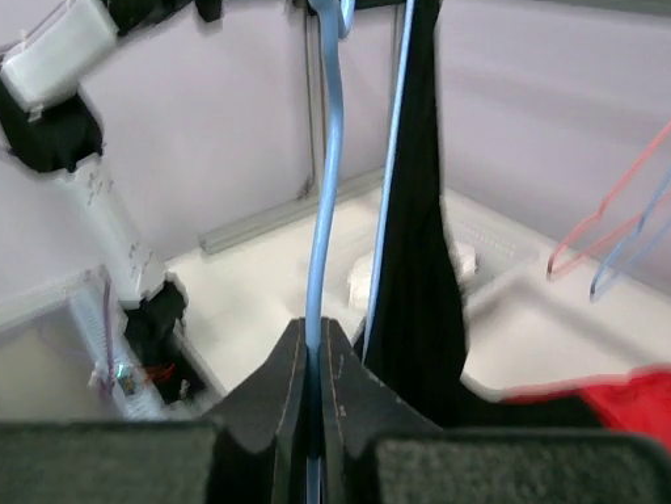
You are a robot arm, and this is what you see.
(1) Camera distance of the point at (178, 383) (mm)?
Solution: 736 millimetres.
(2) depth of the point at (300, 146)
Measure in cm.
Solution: 111.6 centimetres.
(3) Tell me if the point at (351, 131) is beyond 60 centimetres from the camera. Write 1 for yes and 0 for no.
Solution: 1
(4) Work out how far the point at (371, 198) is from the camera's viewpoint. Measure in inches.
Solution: 47.6 inches.
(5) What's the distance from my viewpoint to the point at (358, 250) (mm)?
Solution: 922 millimetres.
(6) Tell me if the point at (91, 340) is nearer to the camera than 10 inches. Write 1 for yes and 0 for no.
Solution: 0
